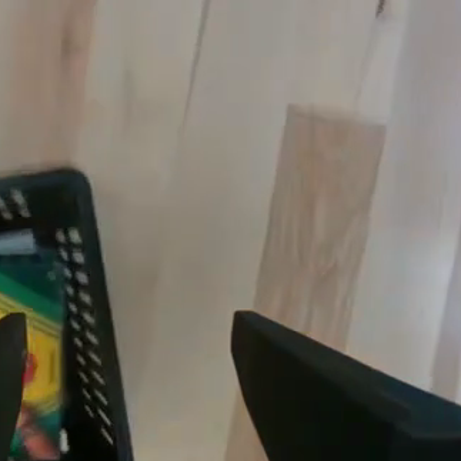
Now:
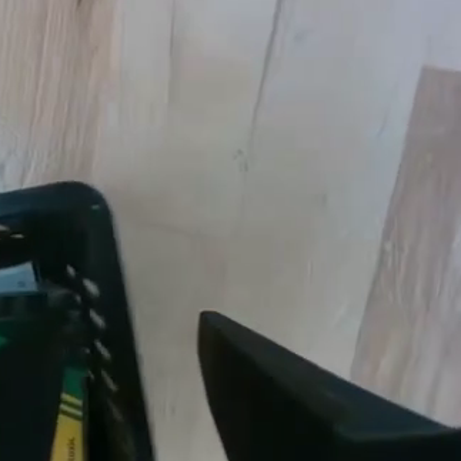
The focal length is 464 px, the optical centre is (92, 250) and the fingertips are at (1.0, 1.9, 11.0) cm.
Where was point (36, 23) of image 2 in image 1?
[35, 69]
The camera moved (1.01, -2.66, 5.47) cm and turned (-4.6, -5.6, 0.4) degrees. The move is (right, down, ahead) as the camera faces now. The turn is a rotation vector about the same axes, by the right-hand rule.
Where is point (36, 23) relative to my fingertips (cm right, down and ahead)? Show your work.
Same point in image 1: (35, 69)
Lens distortion: small
With the camera's turn undone = (35, 69) rotated by (4.6, 5.6, -0.4) degrees = (78, 26)
Disparity in x = 78 − 36 = 42 px
Pixels from centre = 78 − 92 = -14 px
Depth = (focal length × move right − pixels from centre × move ahead) / disparity = (464 × 1.01 − (-14) × 5.47) / 42 = (468.64 − (-76.58)) / 42 = 545.22 / 42 = 13.0 cm
Right of the camera = (x − centre x) × depth / focal length = (36 − 92) × 13.0 / 464 = -1.6 cm
Down from the camera = (y − centre y) × depth / focal length = (23 − 250) × 13.0 / 464 = -6.4 cm
From the fingertips = (right, down, depth) − fingertips = (-1.6, -6.4, 13.0) − (1.0, 1.9, 11.0) = (-2.6, -8.3, 2.0) cm
Would closing now pinch that exact spot? no
